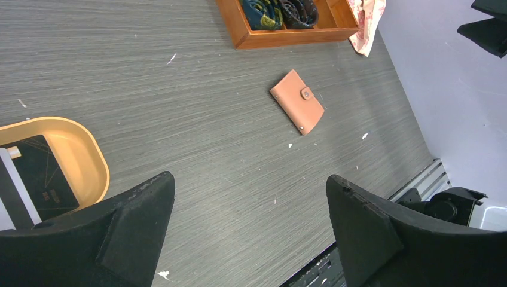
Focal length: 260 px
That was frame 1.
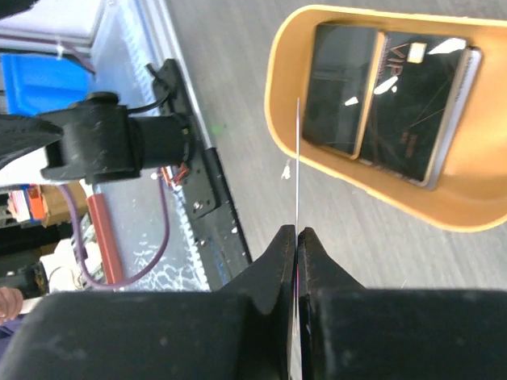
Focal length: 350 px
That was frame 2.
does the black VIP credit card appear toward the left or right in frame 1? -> left
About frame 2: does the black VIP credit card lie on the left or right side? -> right
